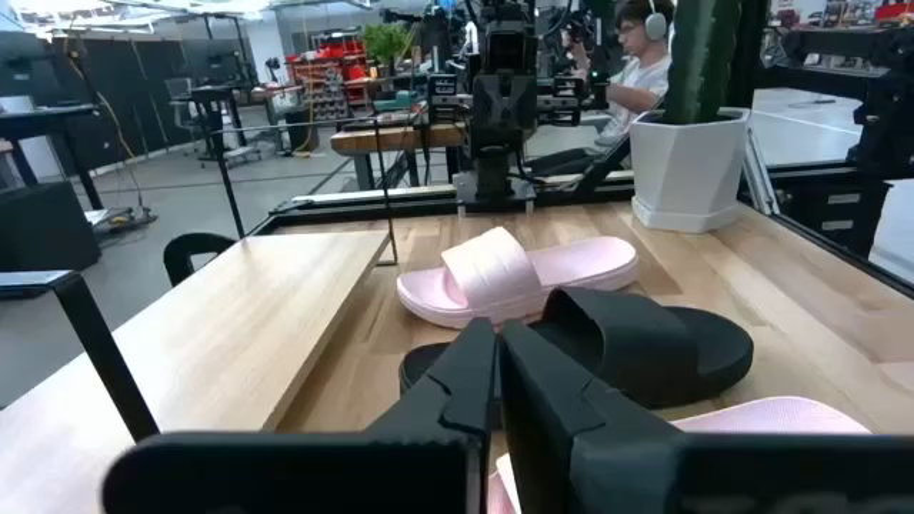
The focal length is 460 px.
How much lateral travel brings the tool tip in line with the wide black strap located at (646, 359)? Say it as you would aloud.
Right eleven centimetres

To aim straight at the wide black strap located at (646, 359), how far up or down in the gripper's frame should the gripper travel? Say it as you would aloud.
Down eleven centimetres

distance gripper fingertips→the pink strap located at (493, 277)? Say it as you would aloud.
Thirty-two centimetres

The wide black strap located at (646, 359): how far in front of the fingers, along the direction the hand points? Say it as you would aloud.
Sixteen centimetres

